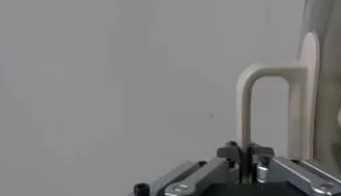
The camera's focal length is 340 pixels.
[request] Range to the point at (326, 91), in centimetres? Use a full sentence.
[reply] The depth of the point at (326, 91) is 29.8 centimetres.
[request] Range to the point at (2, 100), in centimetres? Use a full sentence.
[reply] The depth of the point at (2, 100) is 60.7 centimetres.
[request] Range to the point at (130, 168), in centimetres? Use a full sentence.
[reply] The depth of the point at (130, 168) is 59.8 centimetres.
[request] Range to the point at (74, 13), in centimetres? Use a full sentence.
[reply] The depth of the point at (74, 13) is 55.2 centimetres.
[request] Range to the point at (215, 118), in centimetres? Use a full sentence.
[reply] The depth of the point at (215, 118) is 55.1 centimetres.
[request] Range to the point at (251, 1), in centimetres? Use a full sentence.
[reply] The depth of the point at (251, 1) is 50.0 centimetres.
